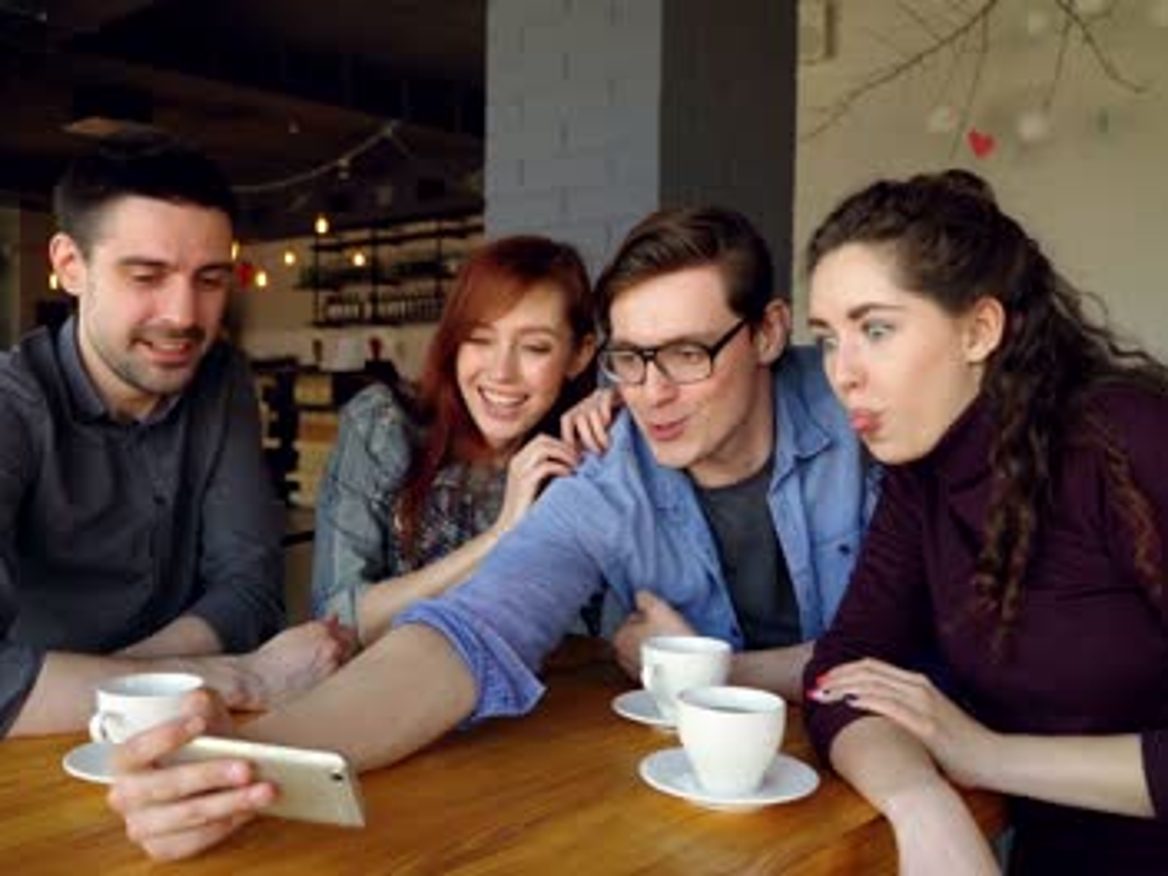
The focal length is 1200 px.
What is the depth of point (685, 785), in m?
1.091
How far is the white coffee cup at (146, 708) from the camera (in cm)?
104.0
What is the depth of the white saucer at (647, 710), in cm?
134.1
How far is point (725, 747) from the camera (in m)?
1.040
